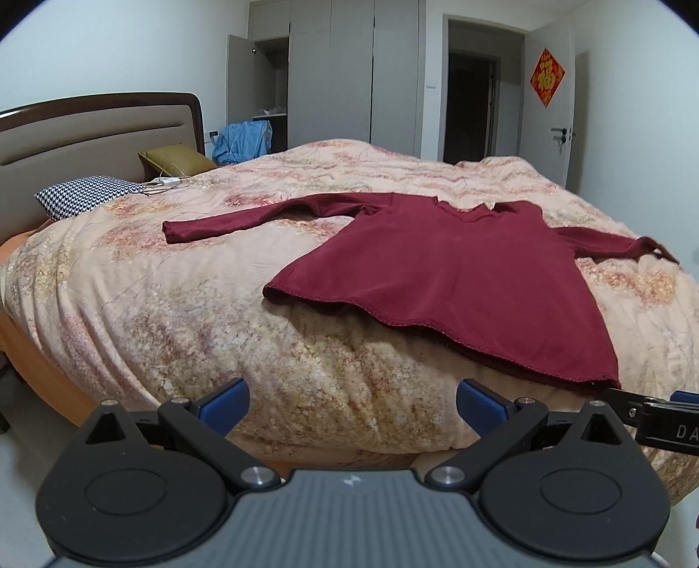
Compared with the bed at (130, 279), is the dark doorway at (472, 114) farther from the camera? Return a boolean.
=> True
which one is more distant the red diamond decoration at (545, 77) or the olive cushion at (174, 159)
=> red diamond decoration
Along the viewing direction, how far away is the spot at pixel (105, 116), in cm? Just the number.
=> 108.0
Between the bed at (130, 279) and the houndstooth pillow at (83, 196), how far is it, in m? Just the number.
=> 0.879
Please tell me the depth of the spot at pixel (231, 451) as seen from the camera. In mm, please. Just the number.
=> 69
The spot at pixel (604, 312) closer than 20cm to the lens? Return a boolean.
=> False
